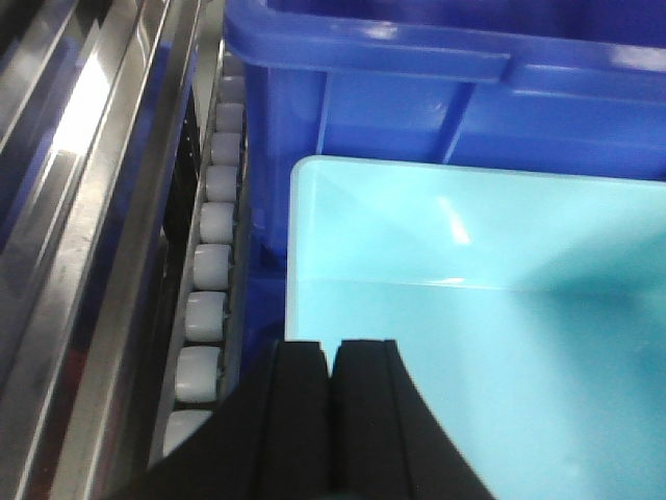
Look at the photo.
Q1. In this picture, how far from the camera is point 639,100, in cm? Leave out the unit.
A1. 22.1

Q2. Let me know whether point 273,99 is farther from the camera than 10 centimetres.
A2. yes

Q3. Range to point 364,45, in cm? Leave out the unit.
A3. 20.6

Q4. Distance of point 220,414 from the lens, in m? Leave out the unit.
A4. 0.083

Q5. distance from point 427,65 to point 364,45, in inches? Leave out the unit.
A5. 1.1

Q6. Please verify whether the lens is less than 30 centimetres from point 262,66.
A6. yes

